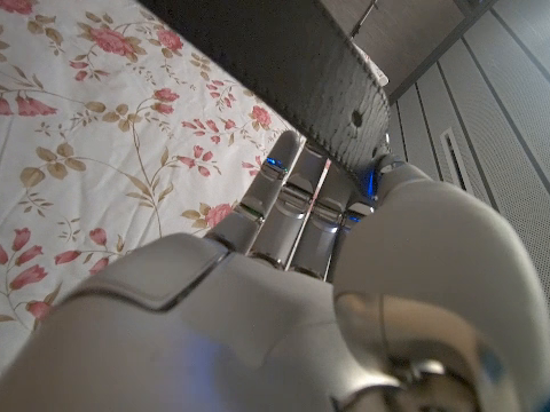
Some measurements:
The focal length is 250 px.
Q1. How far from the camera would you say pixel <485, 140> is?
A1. About 47.0 inches

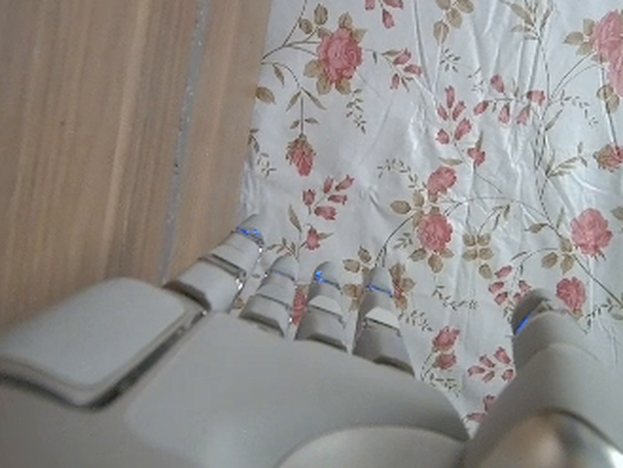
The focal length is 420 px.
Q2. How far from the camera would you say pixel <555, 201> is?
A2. About 22.0 inches

